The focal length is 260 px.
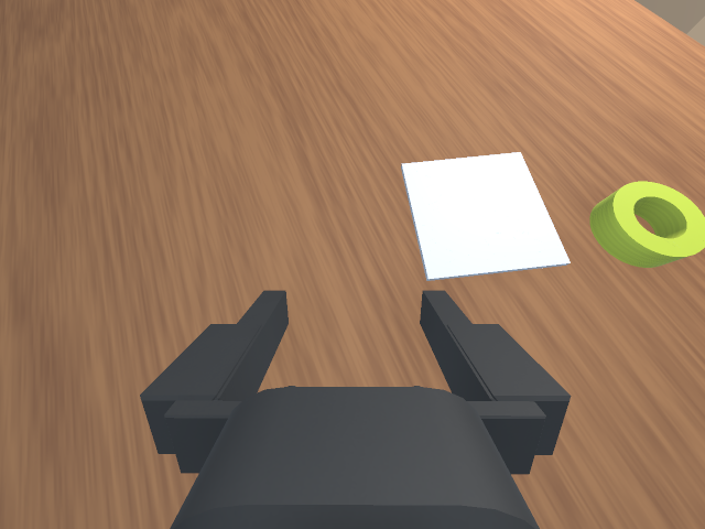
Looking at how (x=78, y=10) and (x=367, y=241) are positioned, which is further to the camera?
(x=78, y=10)

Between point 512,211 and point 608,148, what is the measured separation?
0.377ft

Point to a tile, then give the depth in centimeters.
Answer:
(479, 217), 19.0 centimeters

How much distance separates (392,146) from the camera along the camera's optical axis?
222 mm

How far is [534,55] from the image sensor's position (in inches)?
10.35

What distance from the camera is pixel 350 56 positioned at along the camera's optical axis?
0.266 metres

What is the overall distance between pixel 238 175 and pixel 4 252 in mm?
173

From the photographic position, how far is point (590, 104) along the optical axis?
0.237 meters

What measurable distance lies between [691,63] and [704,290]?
0.818 feet

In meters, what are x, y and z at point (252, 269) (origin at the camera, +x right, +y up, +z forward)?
(-0.070, -0.003, 0.182)

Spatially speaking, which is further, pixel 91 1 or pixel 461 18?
pixel 91 1

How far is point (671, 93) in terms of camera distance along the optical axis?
0.241 m

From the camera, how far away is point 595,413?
0.148 m

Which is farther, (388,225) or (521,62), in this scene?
(521,62)

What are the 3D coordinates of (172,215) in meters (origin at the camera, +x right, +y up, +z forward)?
(-0.137, 0.037, 0.199)

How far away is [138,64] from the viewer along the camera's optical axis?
26.5 centimetres

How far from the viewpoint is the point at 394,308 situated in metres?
0.171

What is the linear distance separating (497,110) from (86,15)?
1.513 feet
